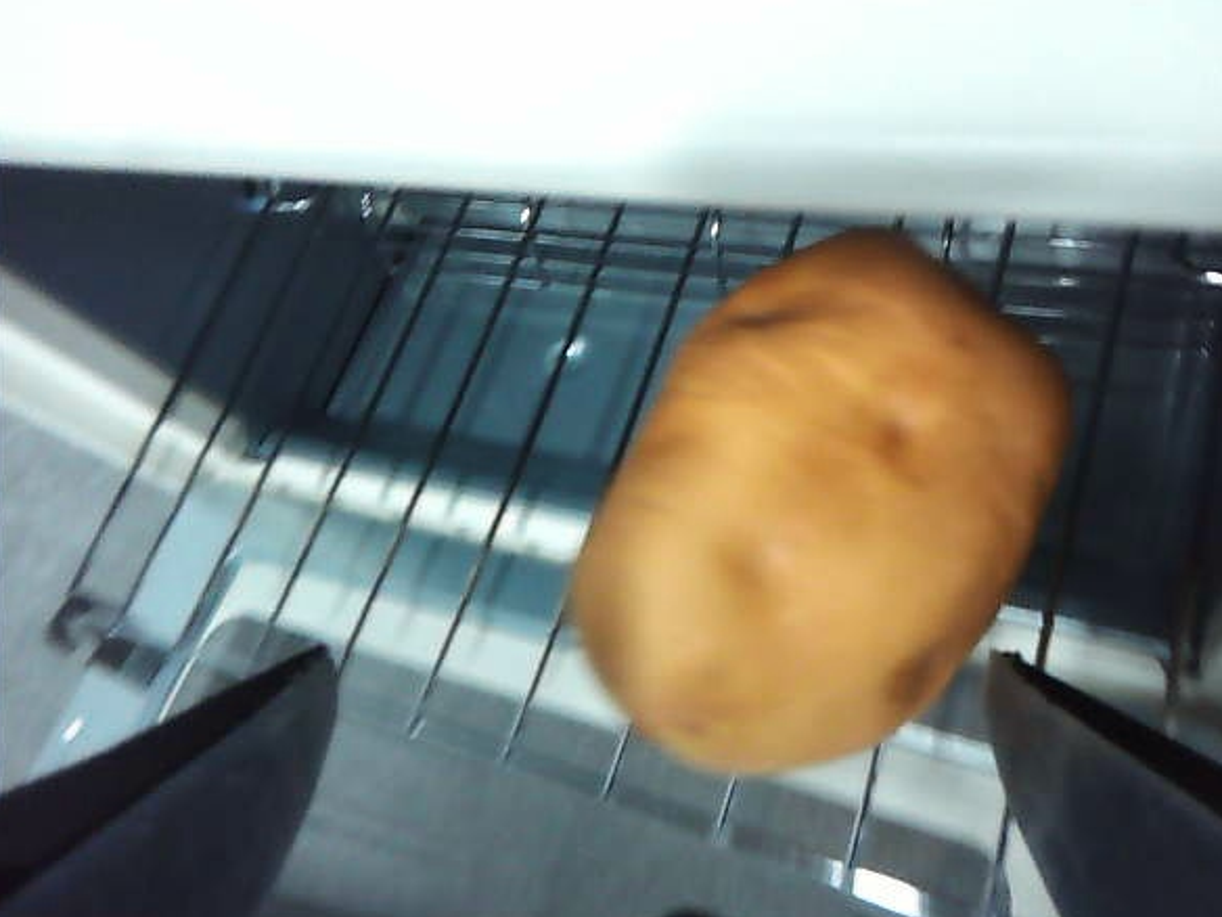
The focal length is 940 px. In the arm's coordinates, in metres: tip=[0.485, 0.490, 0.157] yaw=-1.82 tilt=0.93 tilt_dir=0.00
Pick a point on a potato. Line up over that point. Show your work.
Potato: pixel (823, 501)
Where the gripper would land: (677, 670)
Offset right in the picture ≈ 0.025 m
Offset up in the picture ≈ 0.014 m
Picture right, in the arm's axes = (cos(yaw), sin(yaw)) = (cos(-1.82), sin(-1.82)) = (-0.247, -0.969)
Picture up, in the arm's axes = (-sin(yaw), cos(yaw)) = (0.969, -0.247)
Move = offset right × picture right + offset up × picture up = 0.025 × (-0.247, -0.969) + 0.014 × (0.969, -0.247) = (0.007, -0.028) m
Target = tip + move = (0.485, 0.490) + (0.007, -0.028) = (0.492, 0.462) m
Length of the move = √(0.007² + (-0.028)²) = 0.029 m
Already lined up (within 0.02 m)? 0.029 ≥ 0.02, so no
